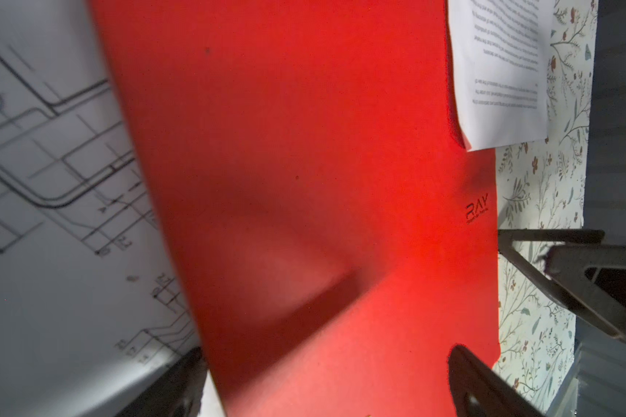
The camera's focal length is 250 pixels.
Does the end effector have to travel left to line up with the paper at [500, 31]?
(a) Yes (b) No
b
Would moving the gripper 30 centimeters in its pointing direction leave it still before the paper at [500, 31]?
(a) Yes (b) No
b
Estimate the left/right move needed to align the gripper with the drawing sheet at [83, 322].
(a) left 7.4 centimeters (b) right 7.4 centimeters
a
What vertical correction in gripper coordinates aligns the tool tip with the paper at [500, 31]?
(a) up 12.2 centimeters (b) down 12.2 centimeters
a
